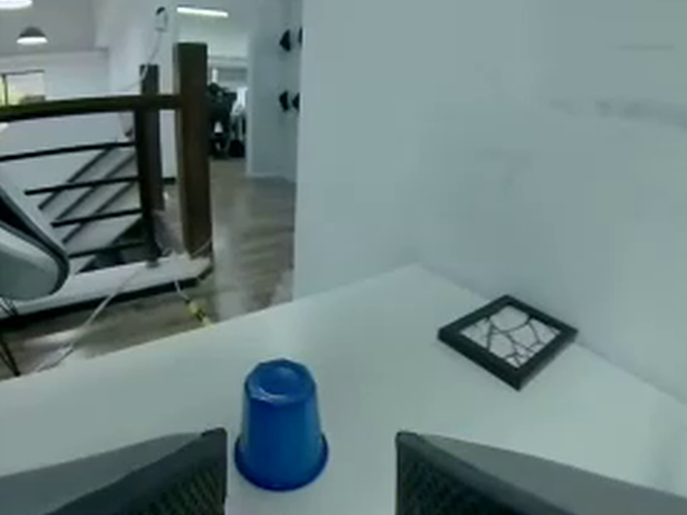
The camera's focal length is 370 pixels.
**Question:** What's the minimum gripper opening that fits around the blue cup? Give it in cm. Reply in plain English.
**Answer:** Edge to edge, the blue cup spans 5.4 cm.

